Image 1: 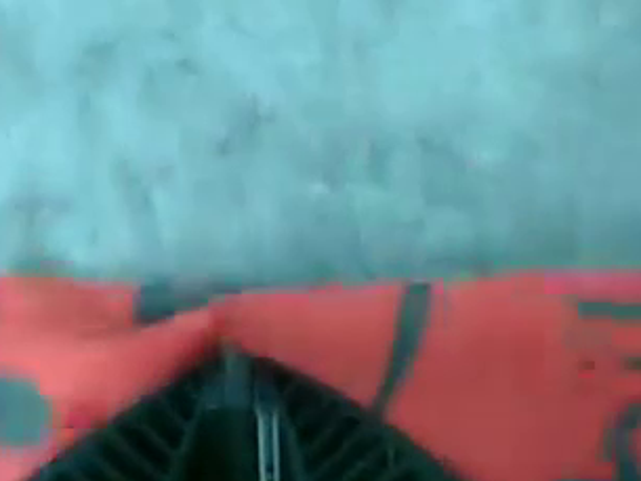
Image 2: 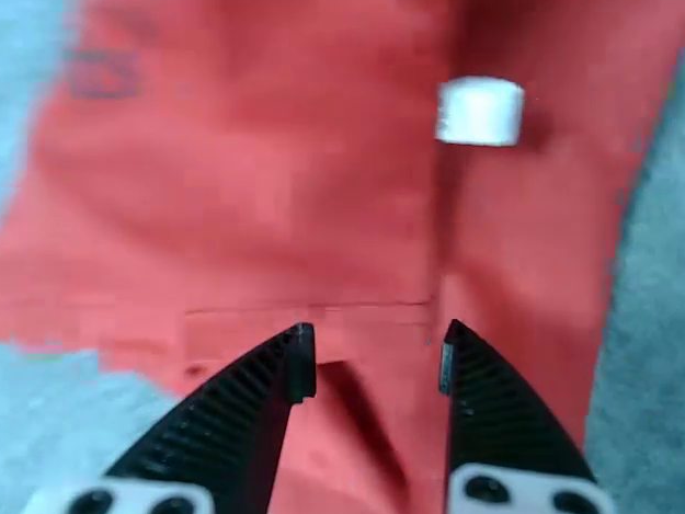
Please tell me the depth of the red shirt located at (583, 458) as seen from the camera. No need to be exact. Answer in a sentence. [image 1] Its depth is about 12 cm.
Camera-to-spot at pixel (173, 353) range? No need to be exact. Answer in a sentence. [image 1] That's 12 cm.
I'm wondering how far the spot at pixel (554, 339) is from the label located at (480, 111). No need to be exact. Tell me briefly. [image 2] Roughly 7 cm in a straight line.
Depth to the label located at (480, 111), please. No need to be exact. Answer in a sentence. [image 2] That's 15 cm.
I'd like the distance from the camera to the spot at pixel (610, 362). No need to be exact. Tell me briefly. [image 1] Somewhere near 12 cm.
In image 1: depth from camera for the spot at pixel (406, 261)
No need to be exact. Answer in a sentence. I'd say 12 cm.
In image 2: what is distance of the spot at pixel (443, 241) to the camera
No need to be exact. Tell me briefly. 16 cm, roughly.
